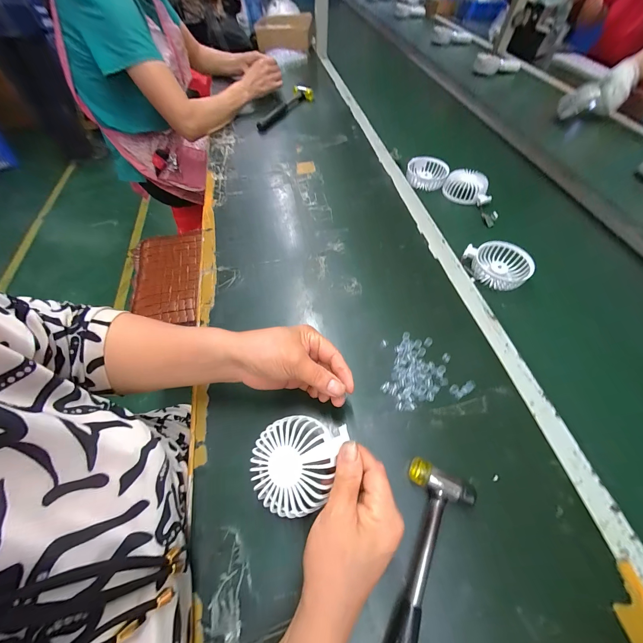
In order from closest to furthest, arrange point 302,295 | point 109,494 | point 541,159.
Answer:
1. point 109,494
2. point 302,295
3. point 541,159

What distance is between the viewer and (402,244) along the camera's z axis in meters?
0.49

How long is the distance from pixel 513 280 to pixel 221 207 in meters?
0.56

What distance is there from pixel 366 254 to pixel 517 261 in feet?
0.84

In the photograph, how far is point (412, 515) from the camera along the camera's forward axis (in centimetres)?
27.9

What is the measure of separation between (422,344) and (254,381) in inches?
9.01

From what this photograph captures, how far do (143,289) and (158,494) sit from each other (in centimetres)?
59.3

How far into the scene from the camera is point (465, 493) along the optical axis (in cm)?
26.6

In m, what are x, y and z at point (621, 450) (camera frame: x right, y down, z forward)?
(0.501, 0.215, 0.458)

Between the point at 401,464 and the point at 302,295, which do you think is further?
the point at 302,295

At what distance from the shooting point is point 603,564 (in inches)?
10.01

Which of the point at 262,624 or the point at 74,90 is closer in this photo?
the point at 262,624

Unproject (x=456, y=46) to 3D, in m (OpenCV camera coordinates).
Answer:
(0.654, -1.336, 1.328)

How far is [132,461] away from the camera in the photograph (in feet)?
0.78

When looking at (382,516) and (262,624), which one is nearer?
(382,516)

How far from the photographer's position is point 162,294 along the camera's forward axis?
67.5cm

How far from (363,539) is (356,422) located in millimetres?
135

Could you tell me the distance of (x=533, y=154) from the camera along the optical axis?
0.71 meters

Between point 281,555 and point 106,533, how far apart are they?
155 millimetres

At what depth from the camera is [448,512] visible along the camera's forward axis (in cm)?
27.8

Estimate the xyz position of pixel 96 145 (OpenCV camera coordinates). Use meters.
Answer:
(-1.687, -1.317, 2.051)

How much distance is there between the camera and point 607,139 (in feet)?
2.59

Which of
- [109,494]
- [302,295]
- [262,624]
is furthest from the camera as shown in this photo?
[302,295]
